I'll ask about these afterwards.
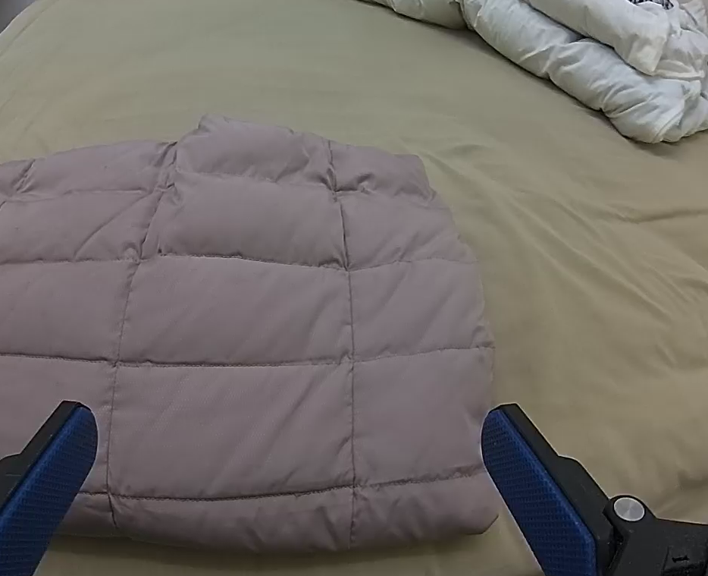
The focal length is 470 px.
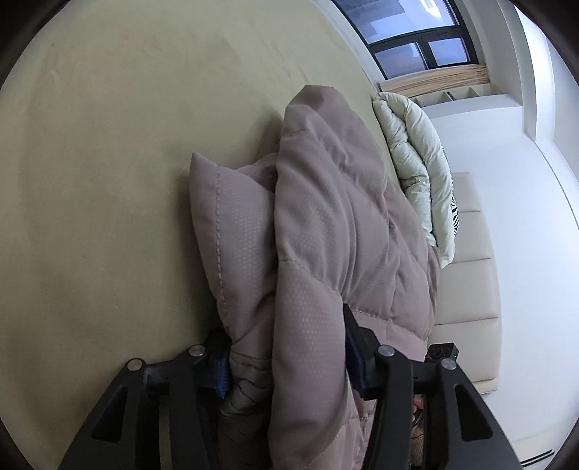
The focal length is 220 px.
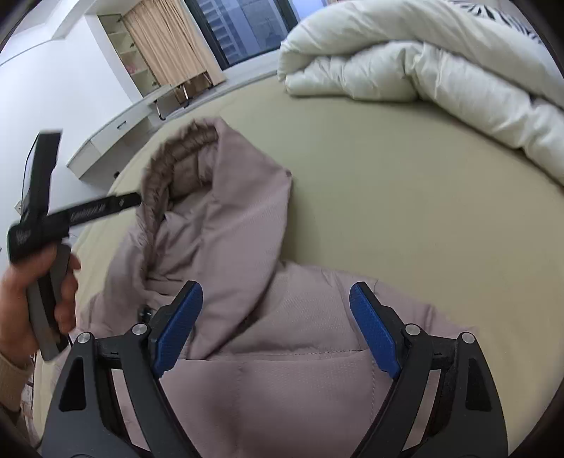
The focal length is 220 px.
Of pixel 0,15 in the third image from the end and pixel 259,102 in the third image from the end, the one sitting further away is pixel 0,15 in the third image from the end.
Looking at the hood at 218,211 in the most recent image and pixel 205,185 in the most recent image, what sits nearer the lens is the hood at 218,211 in the most recent image.
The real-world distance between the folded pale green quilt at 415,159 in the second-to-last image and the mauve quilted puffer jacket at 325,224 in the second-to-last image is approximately 1.00 meters.
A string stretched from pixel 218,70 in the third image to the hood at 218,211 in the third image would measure 2.64 meters.
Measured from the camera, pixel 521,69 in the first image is 0.78 meters away.
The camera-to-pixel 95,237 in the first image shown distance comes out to 0.28 meters.
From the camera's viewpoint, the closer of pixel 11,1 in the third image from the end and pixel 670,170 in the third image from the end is pixel 670,170 in the third image from the end.
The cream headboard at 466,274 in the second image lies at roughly 1.20 meters from the camera.
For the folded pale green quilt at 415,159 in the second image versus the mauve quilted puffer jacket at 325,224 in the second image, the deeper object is the folded pale green quilt.
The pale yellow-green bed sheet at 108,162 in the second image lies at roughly 0.07 meters from the camera.
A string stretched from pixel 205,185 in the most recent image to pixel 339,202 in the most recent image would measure 0.20 meters.
